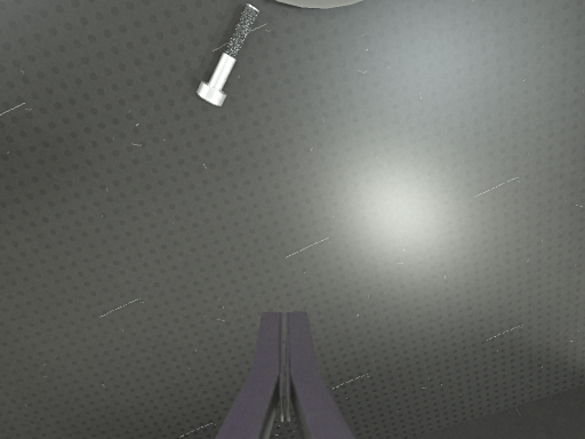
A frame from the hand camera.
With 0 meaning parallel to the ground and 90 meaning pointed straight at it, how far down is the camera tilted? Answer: 65 degrees.
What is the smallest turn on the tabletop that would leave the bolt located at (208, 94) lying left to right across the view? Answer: 60 degrees.
